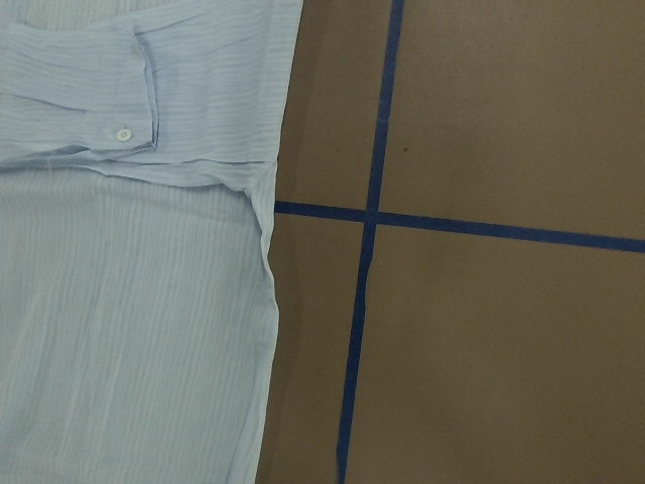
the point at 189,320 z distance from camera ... 39.0 centimetres.
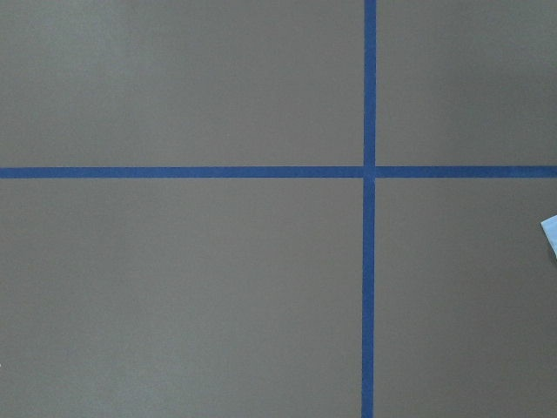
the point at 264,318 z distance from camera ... 35.2 centimetres.
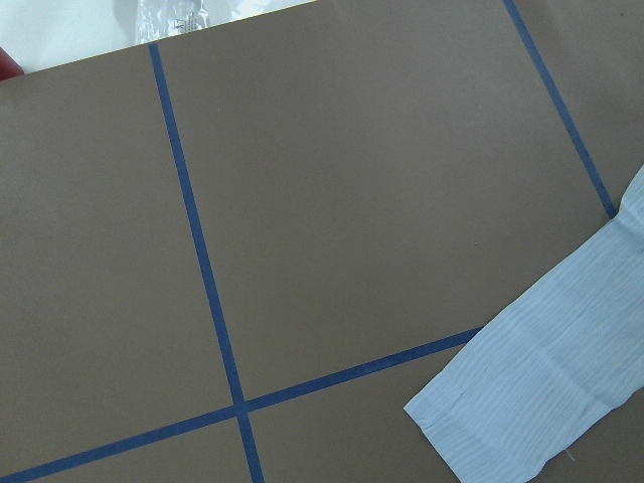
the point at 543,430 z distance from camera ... 41.0 centimetres.
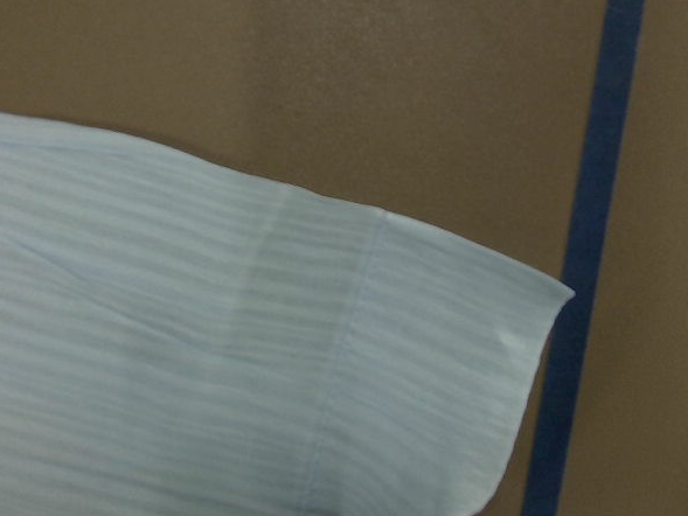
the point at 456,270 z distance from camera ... 15.0 centimetres.
